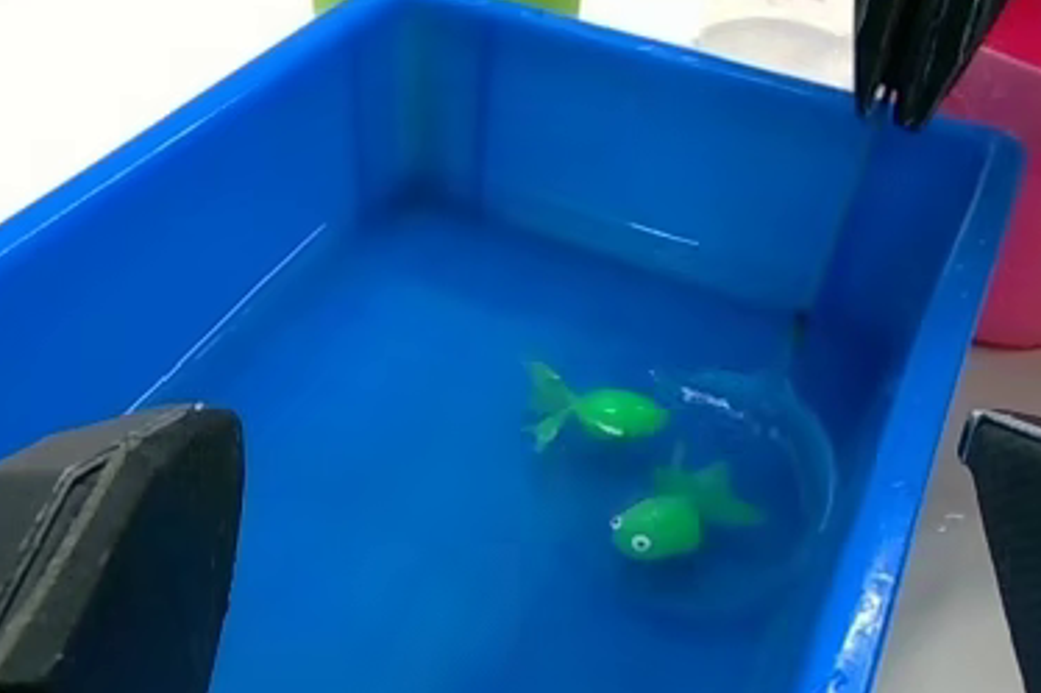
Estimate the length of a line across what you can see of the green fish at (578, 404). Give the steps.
True size ≈ 3.1 cm
Edge pixels: (534, 406), (654, 401)
Size in the image = √((654 - 534)² + (406 - 401)²) = 120 px
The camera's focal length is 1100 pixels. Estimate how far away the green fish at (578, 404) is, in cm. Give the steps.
Distance from the camera = focal length · true size / size in the image = 1100 · 3.1 / 120 = 28.4 cm
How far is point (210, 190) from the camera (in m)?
0.264
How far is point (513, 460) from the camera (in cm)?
26.6
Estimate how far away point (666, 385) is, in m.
0.287
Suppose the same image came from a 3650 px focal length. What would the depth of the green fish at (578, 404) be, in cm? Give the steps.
Distance from the camera = focal length · true size / size in the image = 3650 · 3.1 / 120 = 94.3 cm
